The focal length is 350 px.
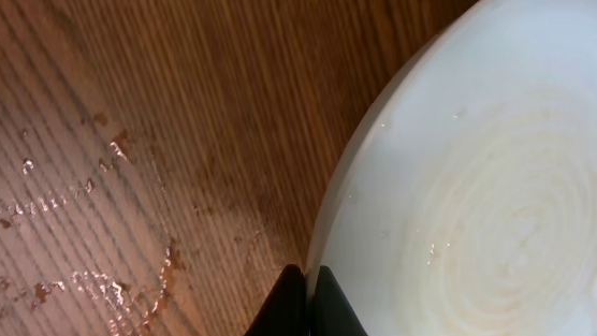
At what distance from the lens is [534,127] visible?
0.329 feet

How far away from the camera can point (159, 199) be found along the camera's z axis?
174 millimetres

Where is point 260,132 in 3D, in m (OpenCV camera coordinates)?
(-0.019, -0.018, 0.173)

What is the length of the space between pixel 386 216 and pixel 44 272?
0.172 metres

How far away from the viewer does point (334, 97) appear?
174 millimetres

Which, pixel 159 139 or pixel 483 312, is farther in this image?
pixel 159 139

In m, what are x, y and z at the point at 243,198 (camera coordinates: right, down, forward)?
(-0.028, 0.015, 0.179)

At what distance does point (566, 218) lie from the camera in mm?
116

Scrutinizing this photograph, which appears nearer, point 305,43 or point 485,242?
point 485,242

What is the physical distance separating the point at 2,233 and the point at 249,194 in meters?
0.117

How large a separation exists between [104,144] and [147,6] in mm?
66

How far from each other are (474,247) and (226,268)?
0.124 metres

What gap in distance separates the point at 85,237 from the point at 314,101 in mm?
131

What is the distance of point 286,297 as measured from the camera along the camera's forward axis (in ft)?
0.242

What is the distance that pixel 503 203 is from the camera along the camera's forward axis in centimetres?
10.8

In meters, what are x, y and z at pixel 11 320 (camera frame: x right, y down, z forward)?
(-0.142, 0.076, 0.177)

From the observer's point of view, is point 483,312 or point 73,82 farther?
point 73,82

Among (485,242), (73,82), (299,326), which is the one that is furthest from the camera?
(73,82)

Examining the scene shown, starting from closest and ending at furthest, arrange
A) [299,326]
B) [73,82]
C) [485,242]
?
[299,326] → [485,242] → [73,82]

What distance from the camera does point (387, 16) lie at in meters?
0.169

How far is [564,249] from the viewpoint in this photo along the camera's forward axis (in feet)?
0.396

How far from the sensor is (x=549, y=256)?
0.120 metres

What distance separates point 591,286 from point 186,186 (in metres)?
0.177
